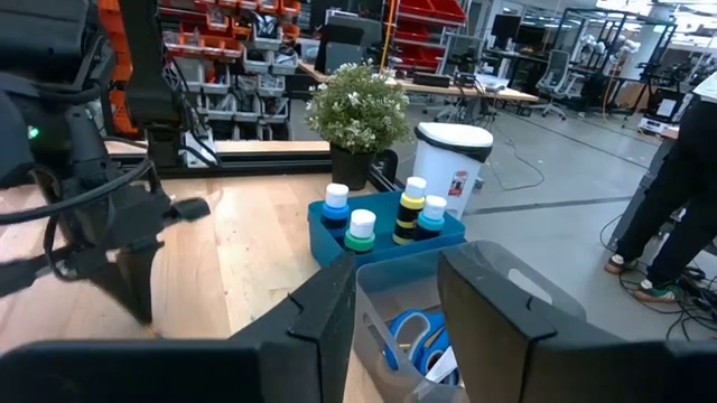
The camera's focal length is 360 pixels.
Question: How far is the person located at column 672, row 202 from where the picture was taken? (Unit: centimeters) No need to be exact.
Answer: About 187cm

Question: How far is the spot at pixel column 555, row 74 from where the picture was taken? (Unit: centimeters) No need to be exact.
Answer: About 545cm

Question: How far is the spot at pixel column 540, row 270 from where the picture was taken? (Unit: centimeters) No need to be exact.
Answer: About 205cm

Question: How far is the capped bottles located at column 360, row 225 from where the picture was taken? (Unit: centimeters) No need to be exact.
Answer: About 39cm

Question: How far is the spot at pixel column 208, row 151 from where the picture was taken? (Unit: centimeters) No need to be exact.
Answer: About 65cm

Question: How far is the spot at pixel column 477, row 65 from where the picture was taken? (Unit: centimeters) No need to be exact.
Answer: About 341cm

